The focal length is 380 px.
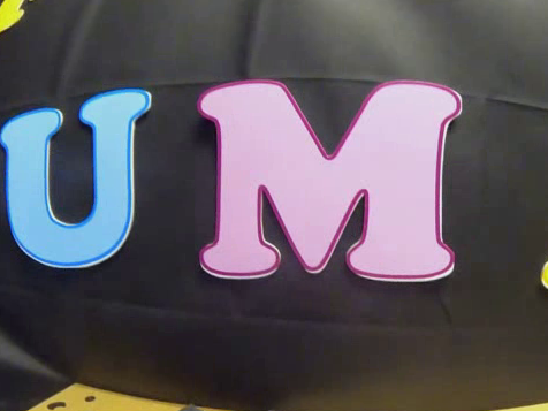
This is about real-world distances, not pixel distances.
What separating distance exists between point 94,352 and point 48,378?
0.197m

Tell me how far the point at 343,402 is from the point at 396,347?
158 millimetres

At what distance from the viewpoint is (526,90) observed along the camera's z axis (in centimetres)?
43.8

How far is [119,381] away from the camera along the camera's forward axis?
2.018ft

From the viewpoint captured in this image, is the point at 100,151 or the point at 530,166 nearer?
the point at 530,166

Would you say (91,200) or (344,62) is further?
(91,200)

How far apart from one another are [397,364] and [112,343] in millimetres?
507

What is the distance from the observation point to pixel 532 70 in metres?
0.433

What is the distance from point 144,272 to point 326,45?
0.471 m

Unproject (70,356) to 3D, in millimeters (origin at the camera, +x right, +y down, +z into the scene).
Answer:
(-439, 321, 625)

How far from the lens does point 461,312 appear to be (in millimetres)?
490

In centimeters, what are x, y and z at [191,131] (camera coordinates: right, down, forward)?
(-12.3, -12.4, 52.7)

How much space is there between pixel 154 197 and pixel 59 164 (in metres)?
0.214

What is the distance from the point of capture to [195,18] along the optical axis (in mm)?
523

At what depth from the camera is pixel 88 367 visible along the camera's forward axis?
0.625 metres

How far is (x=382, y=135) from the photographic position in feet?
1.572

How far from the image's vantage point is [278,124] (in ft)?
1.644

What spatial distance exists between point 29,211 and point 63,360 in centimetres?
35.6

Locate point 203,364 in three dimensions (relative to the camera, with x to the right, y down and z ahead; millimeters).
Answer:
(-132, 300, 573)

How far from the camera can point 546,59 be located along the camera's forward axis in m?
0.426
